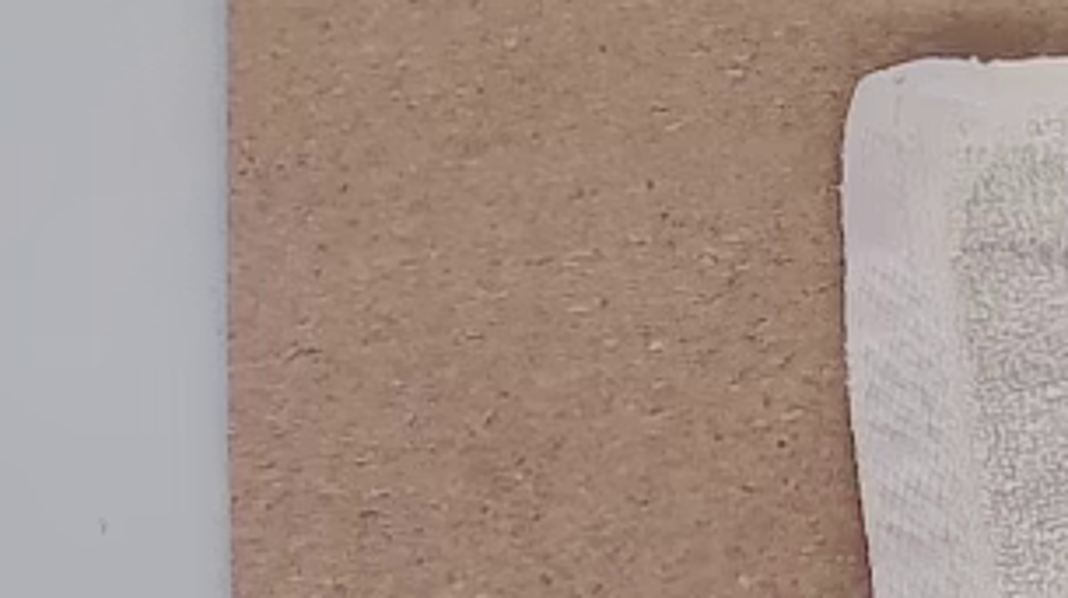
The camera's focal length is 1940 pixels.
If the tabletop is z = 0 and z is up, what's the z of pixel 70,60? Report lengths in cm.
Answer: 0.0
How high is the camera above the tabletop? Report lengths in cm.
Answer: 27.7
